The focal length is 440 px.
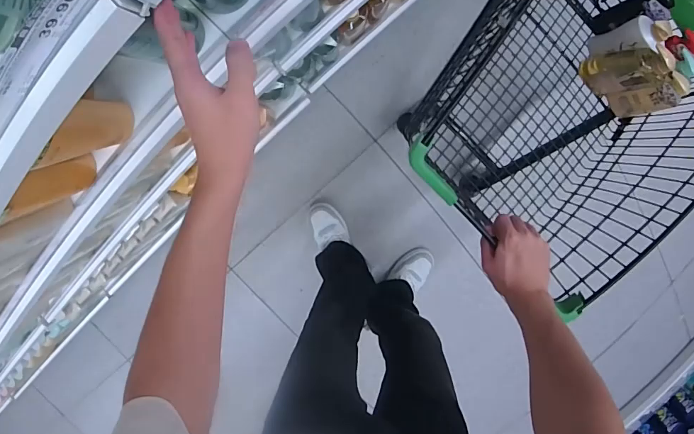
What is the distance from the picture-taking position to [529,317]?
0.475 m

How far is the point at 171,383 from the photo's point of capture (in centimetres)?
32.3

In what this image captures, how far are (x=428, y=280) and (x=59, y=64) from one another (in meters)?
1.236

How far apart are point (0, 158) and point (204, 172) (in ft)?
0.540

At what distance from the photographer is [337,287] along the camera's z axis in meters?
1.145

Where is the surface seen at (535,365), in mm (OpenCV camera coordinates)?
(203, 153, 410)

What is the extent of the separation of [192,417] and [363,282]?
0.908m

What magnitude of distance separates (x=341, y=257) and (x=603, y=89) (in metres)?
0.845

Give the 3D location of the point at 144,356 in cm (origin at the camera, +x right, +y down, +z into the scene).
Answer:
(-16.6, 11.8, 32.1)

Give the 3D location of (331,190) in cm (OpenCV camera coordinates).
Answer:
(-4.5, -7.8, 131.0)

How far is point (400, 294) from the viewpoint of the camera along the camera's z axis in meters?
1.251

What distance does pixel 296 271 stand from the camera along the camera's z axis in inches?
54.31

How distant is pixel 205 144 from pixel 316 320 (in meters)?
0.716

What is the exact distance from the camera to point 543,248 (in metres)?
0.539

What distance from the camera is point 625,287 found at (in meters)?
1.431

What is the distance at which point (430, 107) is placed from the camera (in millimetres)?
765

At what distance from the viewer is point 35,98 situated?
0.209 metres
